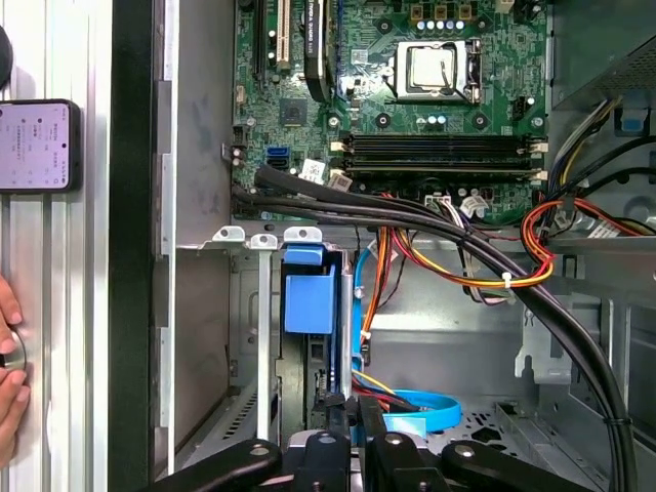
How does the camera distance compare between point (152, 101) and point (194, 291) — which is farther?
point (194, 291)

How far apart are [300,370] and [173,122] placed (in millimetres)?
125

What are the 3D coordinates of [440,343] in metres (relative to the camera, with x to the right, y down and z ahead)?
(0.092, 0.076, 0.333)

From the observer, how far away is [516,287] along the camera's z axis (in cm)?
23.4

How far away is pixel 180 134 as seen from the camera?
0.239 m

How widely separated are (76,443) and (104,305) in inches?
4.99

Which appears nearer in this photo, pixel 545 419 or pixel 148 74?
pixel 148 74

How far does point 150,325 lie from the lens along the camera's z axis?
172 mm

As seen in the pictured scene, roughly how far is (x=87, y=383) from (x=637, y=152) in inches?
19.59

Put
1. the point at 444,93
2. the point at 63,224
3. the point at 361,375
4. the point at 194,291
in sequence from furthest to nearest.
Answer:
the point at 63,224, the point at 444,93, the point at 194,291, the point at 361,375

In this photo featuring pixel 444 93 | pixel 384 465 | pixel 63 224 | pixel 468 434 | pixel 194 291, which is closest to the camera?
pixel 384 465

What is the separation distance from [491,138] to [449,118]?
36 mm

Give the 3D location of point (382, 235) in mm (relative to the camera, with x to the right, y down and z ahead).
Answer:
(35, -10, 263)

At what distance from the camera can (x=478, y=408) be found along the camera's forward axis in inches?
12.96

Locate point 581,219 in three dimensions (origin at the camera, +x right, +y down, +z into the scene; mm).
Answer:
(192, -24, 305)

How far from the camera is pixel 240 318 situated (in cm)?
34.0

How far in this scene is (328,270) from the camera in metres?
0.192

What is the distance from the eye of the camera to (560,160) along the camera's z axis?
0.986 feet

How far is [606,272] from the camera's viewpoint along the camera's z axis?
23.4 centimetres

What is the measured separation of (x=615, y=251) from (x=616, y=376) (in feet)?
0.226

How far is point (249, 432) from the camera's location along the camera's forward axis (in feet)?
0.791

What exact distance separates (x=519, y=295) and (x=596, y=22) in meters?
0.186

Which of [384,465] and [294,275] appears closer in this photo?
[384,465]
